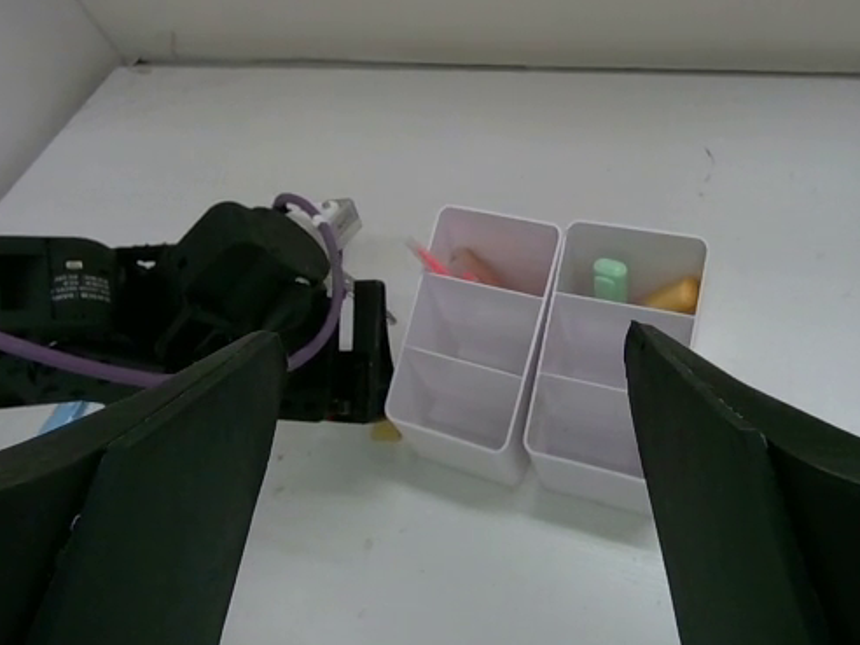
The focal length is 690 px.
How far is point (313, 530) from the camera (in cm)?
51.8
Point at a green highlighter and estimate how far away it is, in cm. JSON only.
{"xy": [610, 273], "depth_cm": 46.2}
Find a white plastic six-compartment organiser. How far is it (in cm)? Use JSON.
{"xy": [476, 343], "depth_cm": 55.4}
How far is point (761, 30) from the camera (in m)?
0.703
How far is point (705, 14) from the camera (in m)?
0.709
